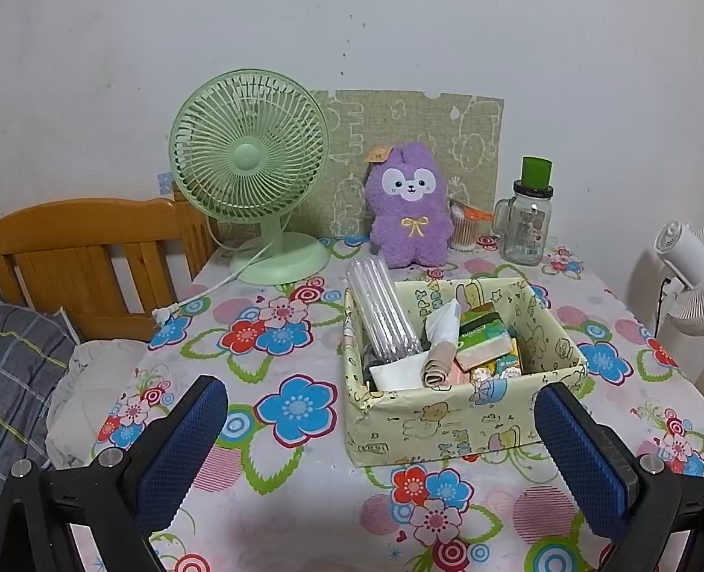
Q1. At which pixel can you see any box, and how far away, in centimeters?
A1. column 458, row 428, 26.7 cm

Q2. What distance is the plush toy from the camera at? In centimeters, please.
A2. The plush toy sits about 58.3 cm away.

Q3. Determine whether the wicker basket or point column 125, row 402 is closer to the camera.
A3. I can't spot any wicker basket.

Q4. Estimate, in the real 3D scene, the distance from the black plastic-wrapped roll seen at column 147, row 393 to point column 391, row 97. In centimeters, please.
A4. There isn't a black plastic-wrapped roll in this view.

